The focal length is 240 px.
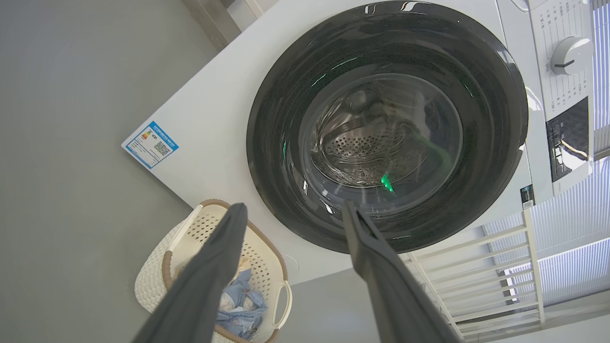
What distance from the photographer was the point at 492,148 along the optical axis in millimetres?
391

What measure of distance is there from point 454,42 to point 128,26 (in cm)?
80.0

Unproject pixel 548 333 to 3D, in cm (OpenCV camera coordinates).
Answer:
(199.8, 133.2, 190.3)

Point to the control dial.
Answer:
(569, 56)

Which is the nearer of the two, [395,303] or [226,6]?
[395,303]

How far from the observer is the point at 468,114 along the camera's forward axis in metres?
0.38

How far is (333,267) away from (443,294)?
172.3 centimetres

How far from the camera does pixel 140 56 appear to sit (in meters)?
0.63

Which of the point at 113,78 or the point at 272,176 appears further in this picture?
the point at 113,78

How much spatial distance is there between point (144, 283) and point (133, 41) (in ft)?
2.06

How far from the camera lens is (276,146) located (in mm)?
422

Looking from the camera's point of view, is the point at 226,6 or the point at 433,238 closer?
the point at 433,238

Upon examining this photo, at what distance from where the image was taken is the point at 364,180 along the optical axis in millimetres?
533

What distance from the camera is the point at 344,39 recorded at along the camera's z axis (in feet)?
1.05

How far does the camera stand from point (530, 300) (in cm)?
181.8

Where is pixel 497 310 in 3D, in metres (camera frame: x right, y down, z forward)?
(1.541, 1.120, 1.918)

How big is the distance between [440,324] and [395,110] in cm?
42.0

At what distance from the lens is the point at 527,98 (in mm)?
348
